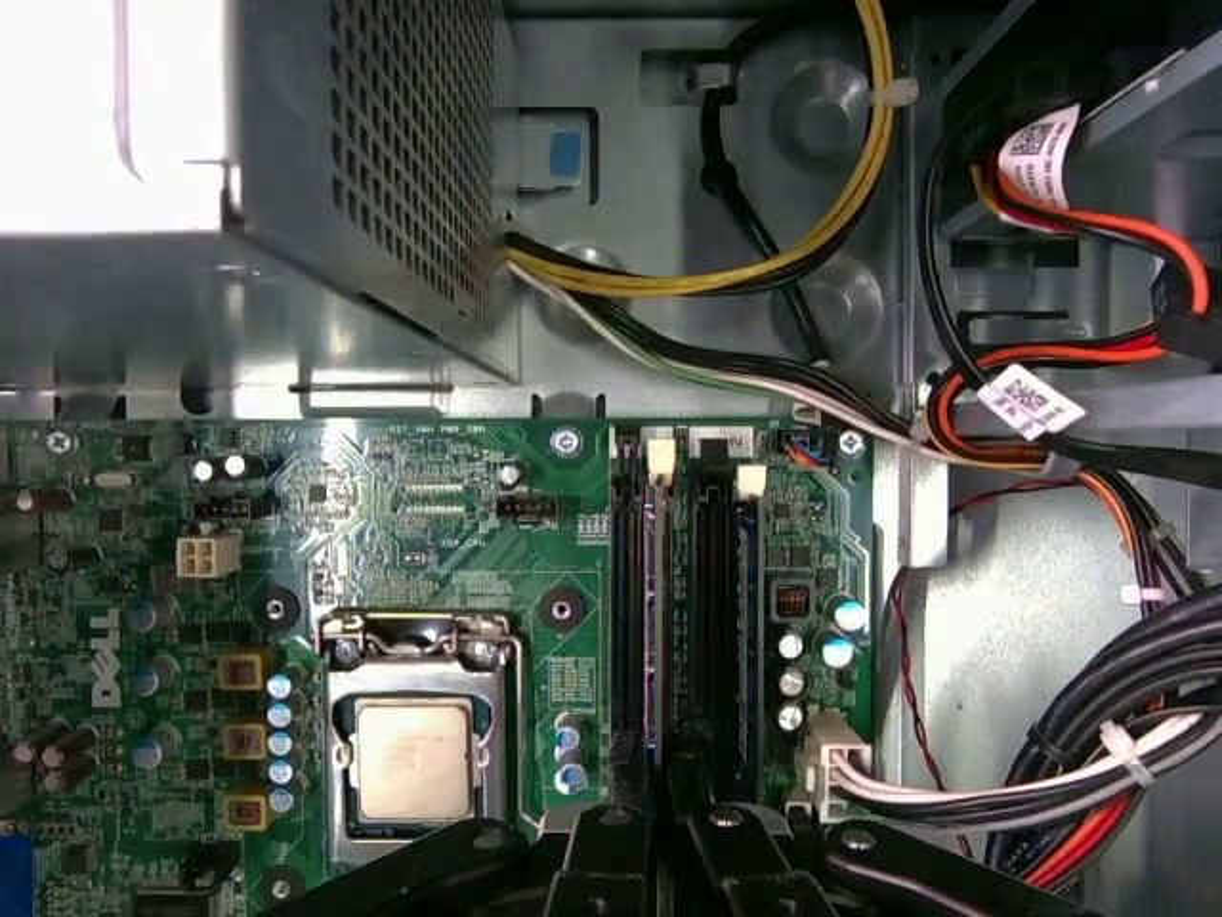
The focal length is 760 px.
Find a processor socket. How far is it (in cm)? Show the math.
Position in the image: (417, 753)
Edges: (411, 700), (411, 824)
Span in pixels = 824 − 700 = 124 px
True span ≈ 3.3 cm
Distance = focal length × true span / span in pixels = 760 × 3.3 / 124 = 20.2 cm
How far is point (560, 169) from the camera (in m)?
0.202
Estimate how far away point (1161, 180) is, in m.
0.150
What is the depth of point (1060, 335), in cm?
19.6
